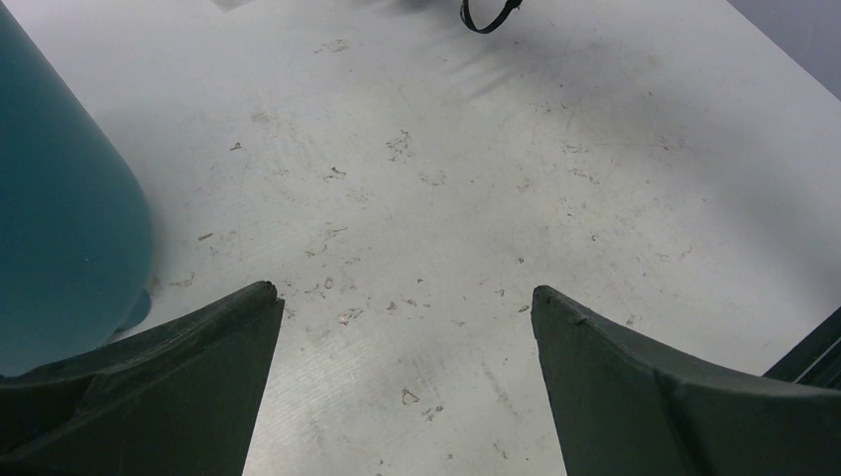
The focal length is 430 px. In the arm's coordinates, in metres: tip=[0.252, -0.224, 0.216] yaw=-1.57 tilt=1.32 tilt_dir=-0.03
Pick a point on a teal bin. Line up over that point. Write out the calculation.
Teal bin: at (74, 208)
Where the gripper would land: (377, 375)
Error right in the image ≈ -0.170 m
Error up in the image ≈ 0.062 m
Image right, in the arm's axes = (cos(yaw), sin(yaw)) = (cos(-1.57), sin(-1.57)) = (0.001, -1.000)
Image up, in the arm's axes = (-sin(yaw), cos(yaw)) = (1.000, 0.001)
Move = error right * image right + error up * image up = -0.170 * (0.001, -1.000) + 0.062 * (1.000, 0.001) = (0.062, 0.170) m
New position = tip + move = (0.252, -0.224) + (0.062, 0.170) = (0.314, -0.054) m
Distance to move = sqrt(0.062^2 + 0.170^2) = 0.181 m
Lined up before the move (within 0.02 m)? 0.181 >= 0.02, so no
